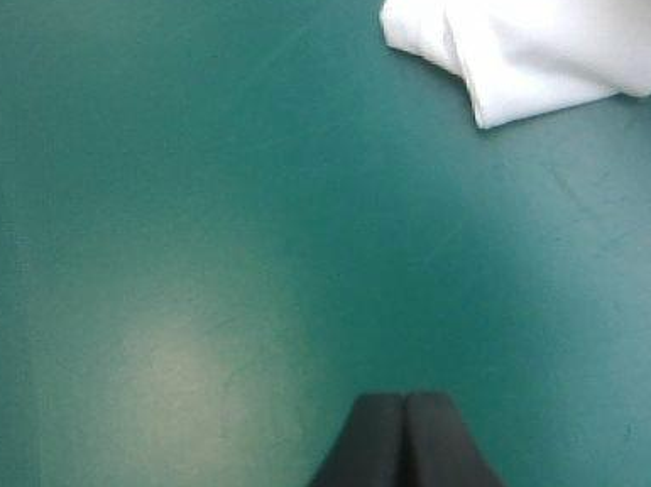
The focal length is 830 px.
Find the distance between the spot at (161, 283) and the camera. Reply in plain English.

The distance from the camera to the spot at (161, 283) is 31.1 centimetres.

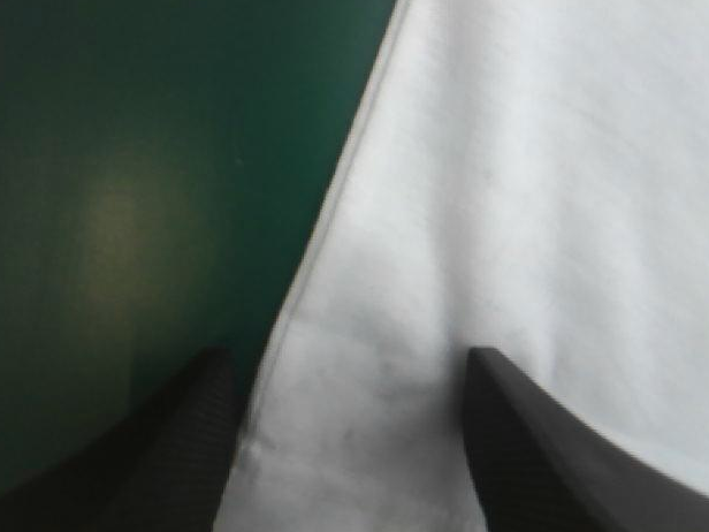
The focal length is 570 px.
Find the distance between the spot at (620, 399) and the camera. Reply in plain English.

The distance from the camera to the spot at (620, 399) is 12.8 centimetres.

